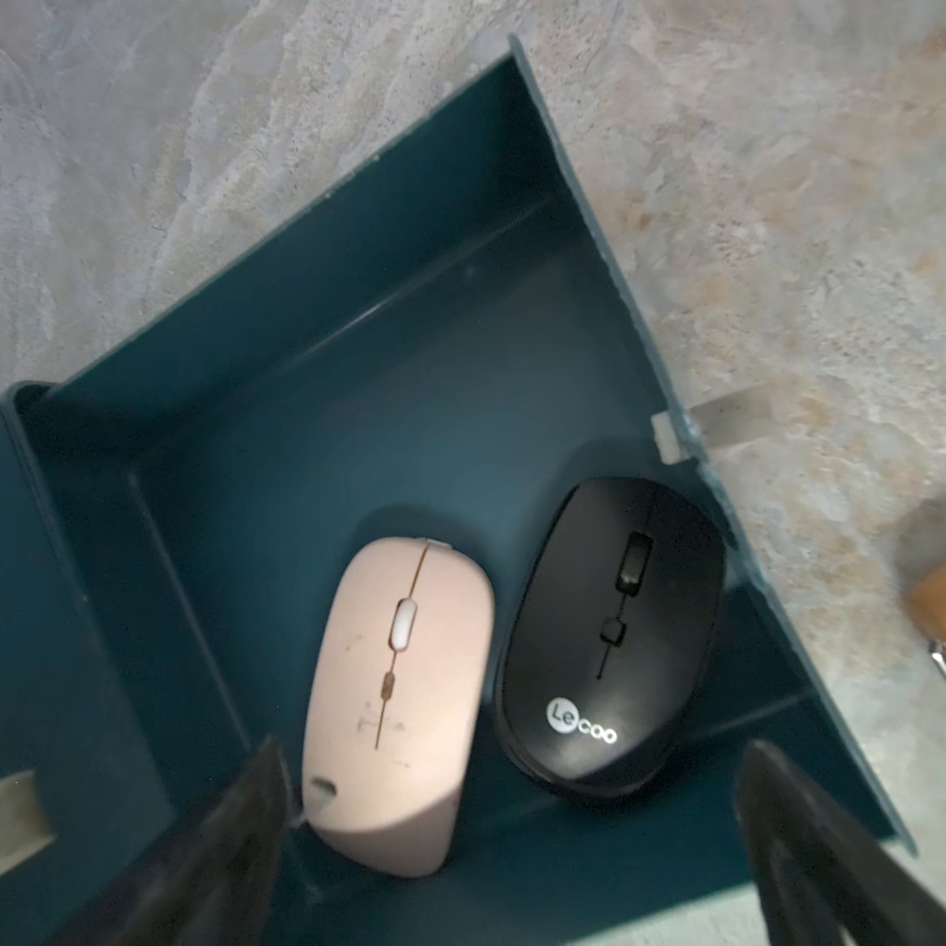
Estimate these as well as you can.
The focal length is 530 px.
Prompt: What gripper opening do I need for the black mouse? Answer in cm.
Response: 6cm.

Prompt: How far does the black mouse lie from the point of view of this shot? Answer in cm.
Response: 16cm.

